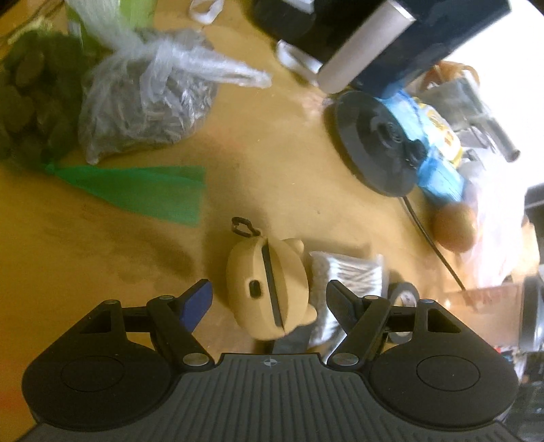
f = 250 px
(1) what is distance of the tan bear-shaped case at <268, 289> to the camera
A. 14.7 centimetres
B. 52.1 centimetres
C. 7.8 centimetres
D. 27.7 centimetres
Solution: A.
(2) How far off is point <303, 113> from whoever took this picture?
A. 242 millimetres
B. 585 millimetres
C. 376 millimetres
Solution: A.
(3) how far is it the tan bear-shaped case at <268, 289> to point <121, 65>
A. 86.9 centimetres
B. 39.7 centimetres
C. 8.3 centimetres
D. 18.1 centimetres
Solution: D.
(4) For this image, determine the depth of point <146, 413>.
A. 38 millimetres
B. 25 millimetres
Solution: A.
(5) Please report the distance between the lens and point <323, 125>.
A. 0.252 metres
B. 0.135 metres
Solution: A.
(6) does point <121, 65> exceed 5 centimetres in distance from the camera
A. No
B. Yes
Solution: B.
